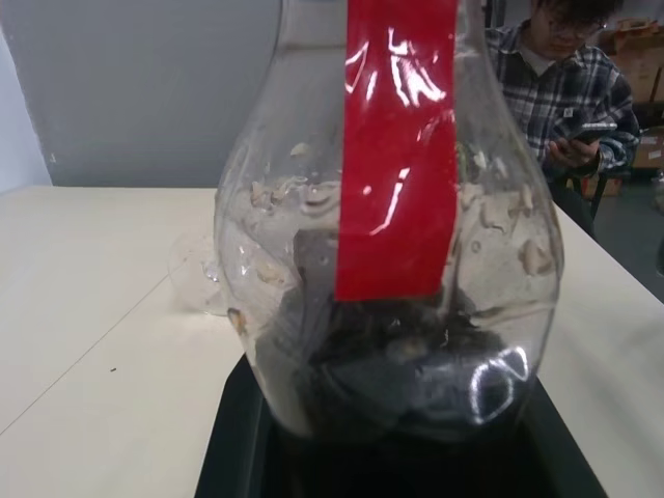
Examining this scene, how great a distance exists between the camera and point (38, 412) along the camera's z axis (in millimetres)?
231

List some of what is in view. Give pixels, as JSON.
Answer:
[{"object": "seated person", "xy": [564, 83]}, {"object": "red label strip", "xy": [399, 146]}]

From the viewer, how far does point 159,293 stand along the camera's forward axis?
0.346 meters

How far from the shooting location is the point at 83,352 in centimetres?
28.1

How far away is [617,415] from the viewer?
219mm

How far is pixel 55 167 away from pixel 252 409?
2.705ft

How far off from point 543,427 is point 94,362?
285 mm

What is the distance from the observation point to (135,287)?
1.167 ft

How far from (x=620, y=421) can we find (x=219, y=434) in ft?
0.792

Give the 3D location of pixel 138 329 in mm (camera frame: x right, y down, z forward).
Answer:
(-143, 58, 304)

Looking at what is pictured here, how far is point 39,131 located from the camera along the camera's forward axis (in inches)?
27.25

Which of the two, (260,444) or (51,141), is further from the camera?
(51,141)

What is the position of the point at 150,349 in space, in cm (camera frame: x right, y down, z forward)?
(-12.4, 6.8, 28.3)

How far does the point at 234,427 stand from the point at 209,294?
285mm

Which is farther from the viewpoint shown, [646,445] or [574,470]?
[646,445]

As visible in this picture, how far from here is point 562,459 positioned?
0.060 m

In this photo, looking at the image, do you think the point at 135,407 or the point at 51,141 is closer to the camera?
the point at 135,407

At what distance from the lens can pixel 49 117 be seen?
671 millimetres
